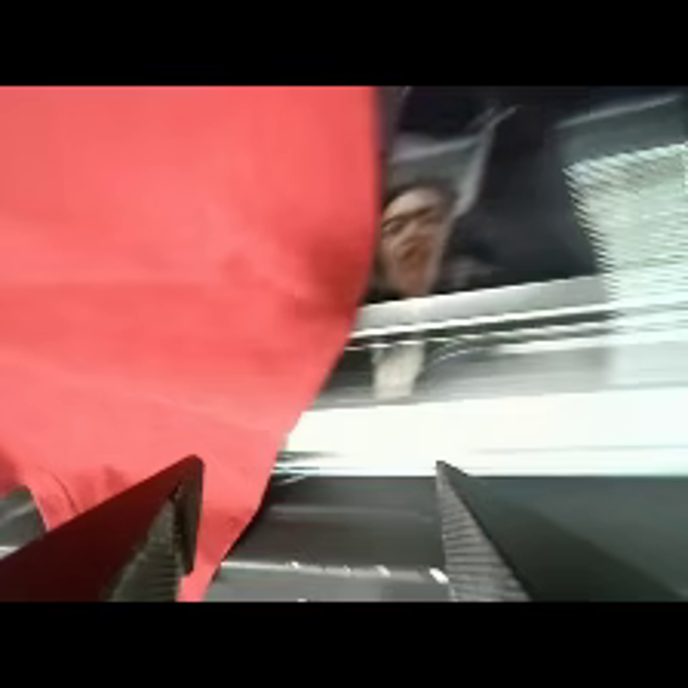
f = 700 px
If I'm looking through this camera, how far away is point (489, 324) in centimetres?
19.7cm

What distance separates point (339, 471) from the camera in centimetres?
27.1cm

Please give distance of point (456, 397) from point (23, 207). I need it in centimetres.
13.9cm

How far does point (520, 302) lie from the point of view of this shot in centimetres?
18.9cm

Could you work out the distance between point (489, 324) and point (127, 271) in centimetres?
10.6cm

